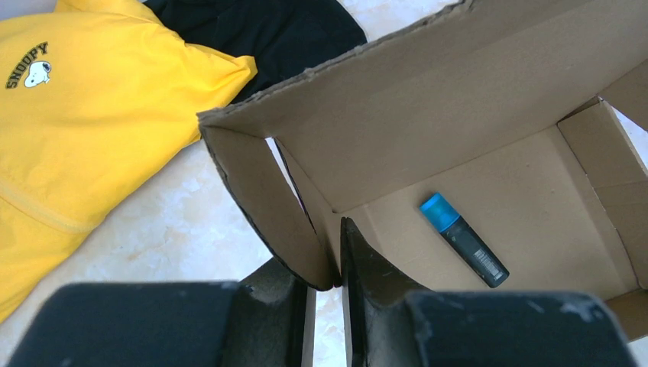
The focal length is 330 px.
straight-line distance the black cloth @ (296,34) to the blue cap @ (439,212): 25.7 centimeters
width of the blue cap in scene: 3.2 centimeters
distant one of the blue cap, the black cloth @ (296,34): The black cloth
